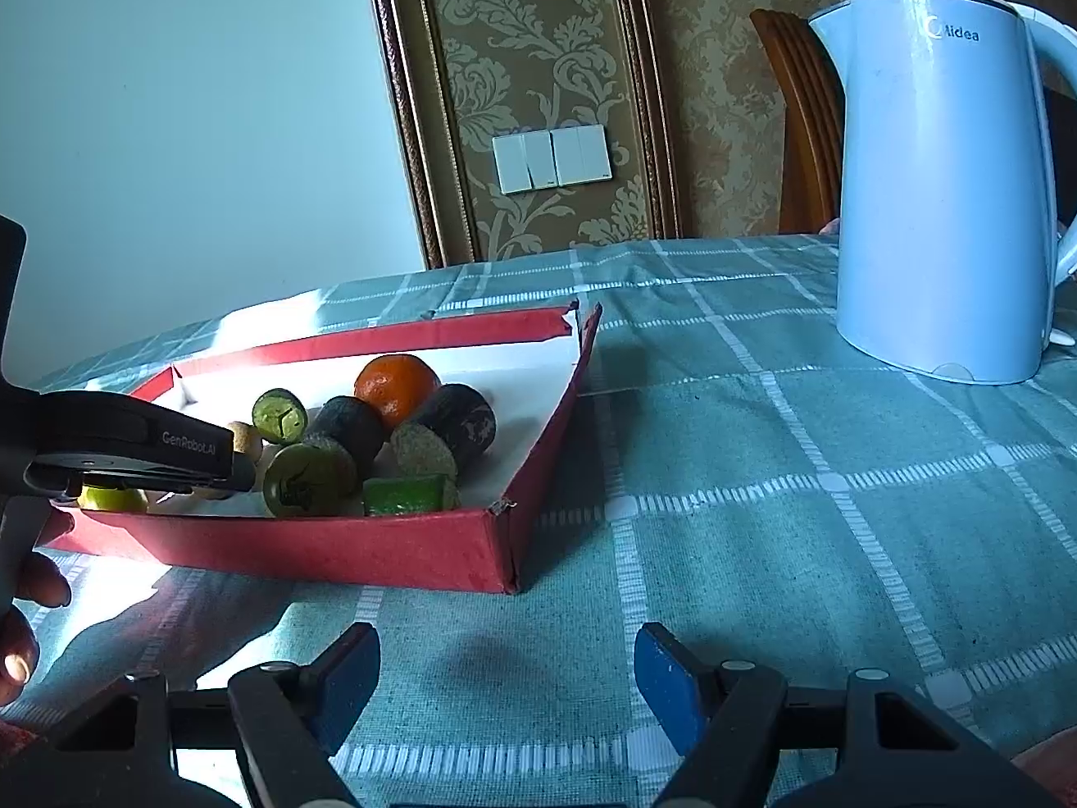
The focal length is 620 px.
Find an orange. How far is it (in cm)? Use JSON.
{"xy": [393, 384], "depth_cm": 28.1}
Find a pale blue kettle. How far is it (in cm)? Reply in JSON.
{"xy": [953, 262], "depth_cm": 24.9}
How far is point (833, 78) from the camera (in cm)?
76.9
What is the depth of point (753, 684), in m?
0.086
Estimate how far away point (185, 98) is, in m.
0.702
